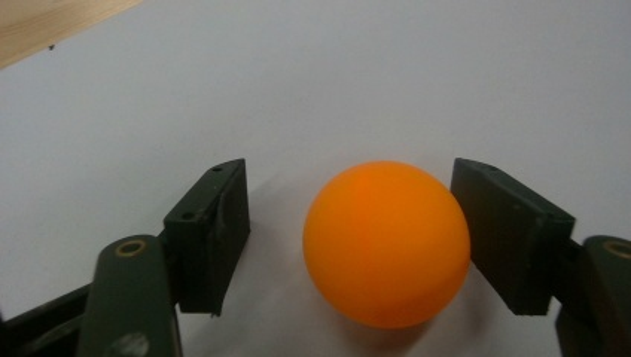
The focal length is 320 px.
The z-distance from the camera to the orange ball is 3 inches.
